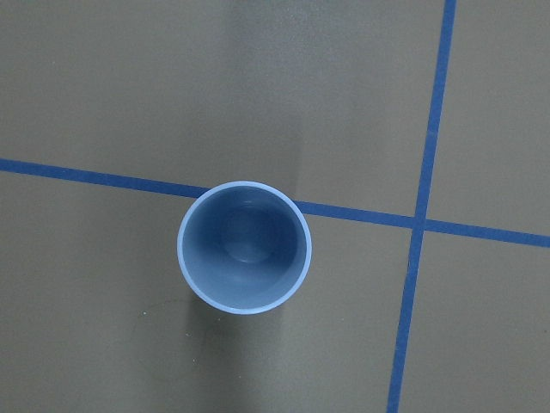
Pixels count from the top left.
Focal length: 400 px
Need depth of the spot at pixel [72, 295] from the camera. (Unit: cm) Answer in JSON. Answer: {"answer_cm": 33.4}
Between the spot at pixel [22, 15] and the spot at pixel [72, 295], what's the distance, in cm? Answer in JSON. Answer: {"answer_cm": 23.9}
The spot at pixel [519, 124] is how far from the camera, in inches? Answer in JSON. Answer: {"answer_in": 13.7}
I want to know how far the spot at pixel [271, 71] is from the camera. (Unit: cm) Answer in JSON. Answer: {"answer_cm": 33.9}
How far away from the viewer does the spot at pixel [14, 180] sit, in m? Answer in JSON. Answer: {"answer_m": 0.332}
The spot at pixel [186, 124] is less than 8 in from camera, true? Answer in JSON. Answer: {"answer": false}
